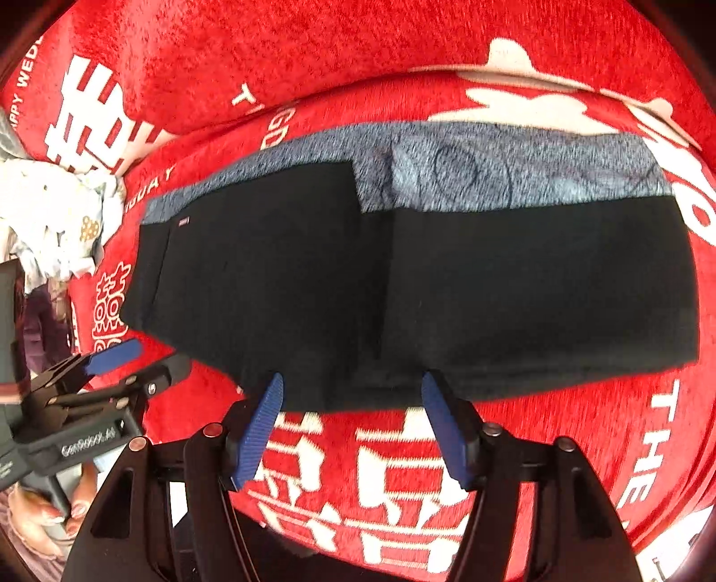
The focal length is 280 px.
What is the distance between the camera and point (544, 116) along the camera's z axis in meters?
0.153

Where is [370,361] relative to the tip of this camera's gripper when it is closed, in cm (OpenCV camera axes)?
(0.7, -0.3, 2.7)

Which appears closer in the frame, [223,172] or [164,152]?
[223,172]

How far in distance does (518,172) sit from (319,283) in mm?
139

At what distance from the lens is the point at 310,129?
0.231 metres

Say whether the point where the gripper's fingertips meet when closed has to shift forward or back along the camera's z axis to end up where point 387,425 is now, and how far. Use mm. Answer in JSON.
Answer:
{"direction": "forward", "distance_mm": 35}

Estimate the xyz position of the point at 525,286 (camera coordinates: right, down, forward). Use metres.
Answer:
(0.088, -0.008, 0.125)

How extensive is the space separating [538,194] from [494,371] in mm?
100

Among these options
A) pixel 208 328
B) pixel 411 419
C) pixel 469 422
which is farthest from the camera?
pixel 208 328

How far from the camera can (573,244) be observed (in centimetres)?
11.7

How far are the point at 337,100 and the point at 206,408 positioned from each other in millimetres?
328

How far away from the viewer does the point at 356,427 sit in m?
0.171

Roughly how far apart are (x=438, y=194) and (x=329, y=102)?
0.598 ft

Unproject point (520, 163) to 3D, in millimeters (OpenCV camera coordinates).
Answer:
(94, -79, 126)

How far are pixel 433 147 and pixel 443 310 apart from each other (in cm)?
9.3

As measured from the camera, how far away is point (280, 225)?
0.632ft

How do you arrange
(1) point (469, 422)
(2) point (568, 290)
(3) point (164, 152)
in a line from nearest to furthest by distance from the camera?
(1) point (469, 422) < (2) point (568, 290) < (3) point (164, 152)

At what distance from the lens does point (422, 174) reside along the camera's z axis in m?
0.142

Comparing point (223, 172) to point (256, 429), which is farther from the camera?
point (223, 172)

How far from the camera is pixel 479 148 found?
0.439 ft

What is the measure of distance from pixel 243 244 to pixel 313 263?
2.74 inches

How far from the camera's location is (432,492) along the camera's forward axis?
14.8 cm

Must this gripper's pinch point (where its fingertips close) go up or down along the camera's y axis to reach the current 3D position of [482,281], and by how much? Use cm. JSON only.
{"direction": "up", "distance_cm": 4.7}

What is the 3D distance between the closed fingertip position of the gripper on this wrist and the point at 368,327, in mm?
39

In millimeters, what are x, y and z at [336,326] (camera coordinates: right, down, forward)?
(-12, 15, 167)

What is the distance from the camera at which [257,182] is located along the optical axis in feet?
0.672

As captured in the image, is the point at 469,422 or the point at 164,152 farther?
the point at 164,152
